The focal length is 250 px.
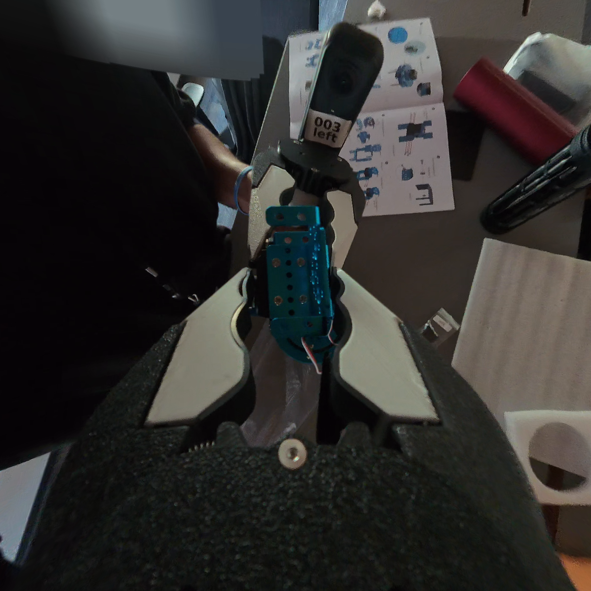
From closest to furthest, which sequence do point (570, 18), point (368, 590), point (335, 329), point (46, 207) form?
1. point (368, 590)
2. point (335, 329)
3. point (46, 207)
4. point (570, 18)

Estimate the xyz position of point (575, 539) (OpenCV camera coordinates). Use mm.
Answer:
(388, 339, 344)

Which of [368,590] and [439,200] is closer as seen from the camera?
[368,590]

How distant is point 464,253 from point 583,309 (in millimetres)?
184

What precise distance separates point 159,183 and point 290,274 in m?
0.208

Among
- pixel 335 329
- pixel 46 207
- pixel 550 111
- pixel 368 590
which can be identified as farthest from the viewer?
pixel 550 111

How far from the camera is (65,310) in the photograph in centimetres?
20.0

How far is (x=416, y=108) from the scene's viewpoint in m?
0.463

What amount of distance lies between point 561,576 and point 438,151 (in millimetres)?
552

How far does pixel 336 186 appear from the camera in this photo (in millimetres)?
225

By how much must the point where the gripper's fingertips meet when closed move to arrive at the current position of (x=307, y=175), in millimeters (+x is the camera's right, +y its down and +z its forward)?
(11, -90, 66)

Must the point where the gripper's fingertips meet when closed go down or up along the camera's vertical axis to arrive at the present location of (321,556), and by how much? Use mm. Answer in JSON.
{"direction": "down", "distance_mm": 56}

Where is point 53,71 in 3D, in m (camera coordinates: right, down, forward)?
(-0.160, -0.148, 0.164)

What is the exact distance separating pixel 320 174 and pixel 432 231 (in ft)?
1.003

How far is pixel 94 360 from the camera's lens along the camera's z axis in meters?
0.234

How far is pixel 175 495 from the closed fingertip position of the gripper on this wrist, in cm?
12.0

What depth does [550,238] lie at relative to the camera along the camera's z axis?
0.403 metres

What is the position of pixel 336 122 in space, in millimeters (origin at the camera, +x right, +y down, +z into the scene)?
(36, -153, 218)

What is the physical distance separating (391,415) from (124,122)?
0.935 ft

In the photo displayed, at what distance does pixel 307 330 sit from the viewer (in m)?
0.125

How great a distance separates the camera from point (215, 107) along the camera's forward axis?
69.26 inches

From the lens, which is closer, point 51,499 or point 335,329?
point 51,499

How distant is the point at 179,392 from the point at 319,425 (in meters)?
0.390

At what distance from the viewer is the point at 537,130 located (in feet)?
1.262

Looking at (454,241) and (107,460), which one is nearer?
(107,460)

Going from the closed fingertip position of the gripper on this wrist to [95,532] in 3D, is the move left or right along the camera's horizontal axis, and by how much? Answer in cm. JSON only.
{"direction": "left", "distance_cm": 3.3}

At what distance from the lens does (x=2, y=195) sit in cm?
15.4
